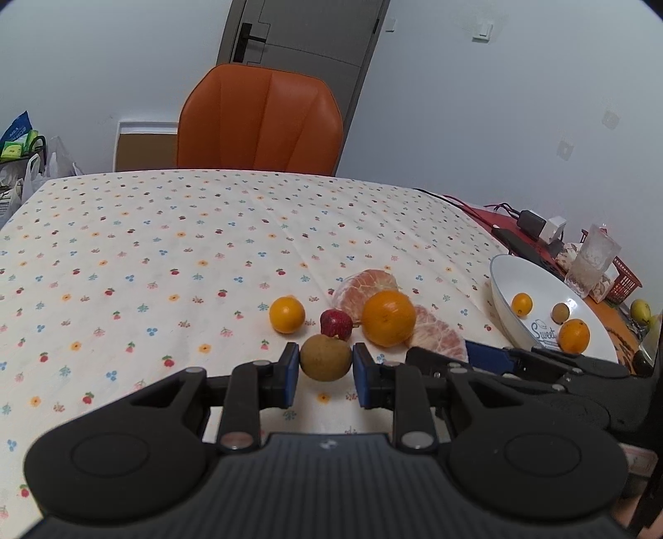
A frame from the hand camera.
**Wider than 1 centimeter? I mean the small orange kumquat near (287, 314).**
Yes

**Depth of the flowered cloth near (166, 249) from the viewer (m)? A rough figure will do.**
Looks like 0.24 meters.

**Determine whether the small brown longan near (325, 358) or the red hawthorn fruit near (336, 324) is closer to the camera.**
That's the small brown longan.

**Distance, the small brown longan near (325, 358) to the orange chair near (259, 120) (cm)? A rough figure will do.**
It's about 86 centimeters.

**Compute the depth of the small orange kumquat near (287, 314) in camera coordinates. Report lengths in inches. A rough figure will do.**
Somewhere near 8 inches.

